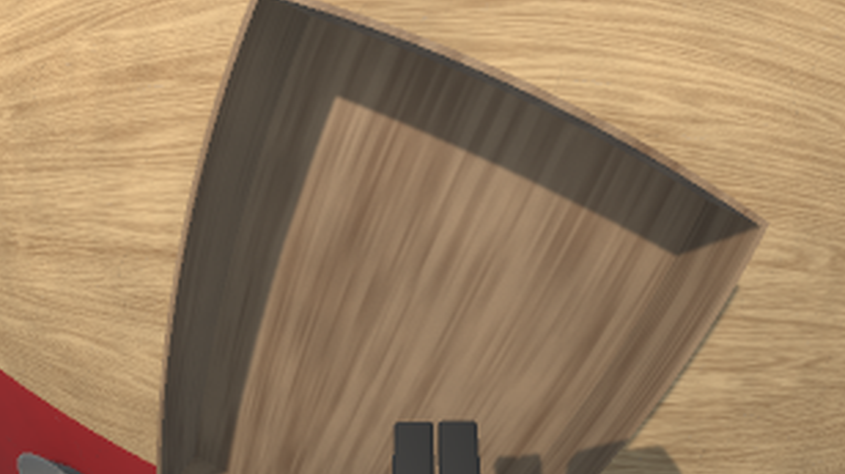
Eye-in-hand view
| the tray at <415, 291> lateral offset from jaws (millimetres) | left by 7 |
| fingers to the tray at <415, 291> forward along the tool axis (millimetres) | 82 |
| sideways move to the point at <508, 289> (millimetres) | right by 31 |
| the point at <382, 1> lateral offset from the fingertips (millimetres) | left by 19 |
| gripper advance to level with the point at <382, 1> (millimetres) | 127 |
